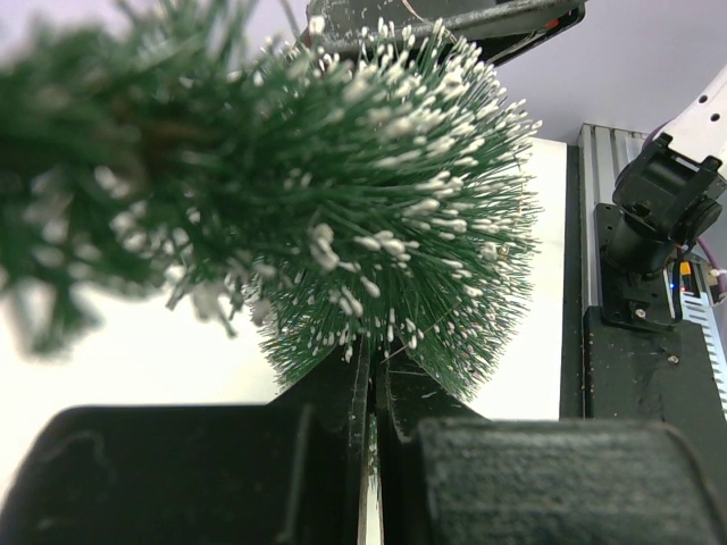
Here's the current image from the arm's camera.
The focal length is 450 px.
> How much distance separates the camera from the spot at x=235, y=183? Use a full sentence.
In this image, the depth of the spot at x=235, y=183 is roughly 7.7cm.
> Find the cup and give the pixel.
I don't see the cup anywhere in the frame.
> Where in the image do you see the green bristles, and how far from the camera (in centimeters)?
x=386, y=204, 8.7cm
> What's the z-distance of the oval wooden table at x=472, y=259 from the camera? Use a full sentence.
I can't see the oval wooden table here.
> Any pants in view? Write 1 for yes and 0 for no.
0
